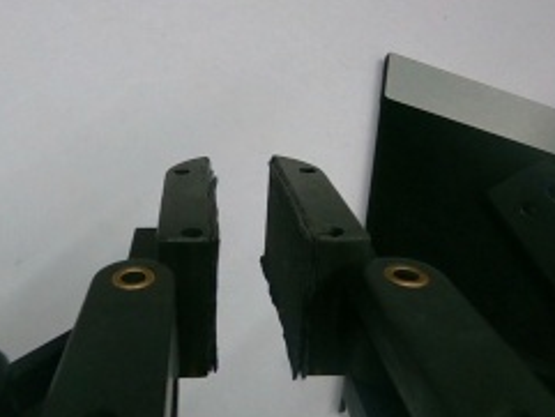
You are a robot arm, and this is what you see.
- So how far away from us is pixel <19, 86> in this picture? Tell me briefly.
- 17.7 cm or so.
- Which is farther away in this picture, pixel <171, 279> or pixel <261, 395>? Tell me briefly.
- Pixel <261, 395>, by depth.
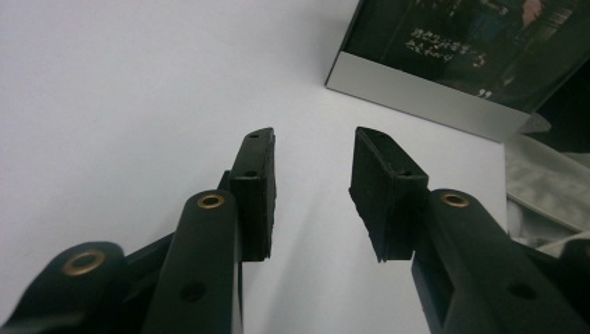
- So how far away from us is pixel <466, 312> in this picture? Tell me briefly.
- 5.4 cm or so.
- Which is farther away in this picture, pixel <476, 70> or pixel <68, 81>? Tell me briefly.
- Pixel <476, 70>, by depth.
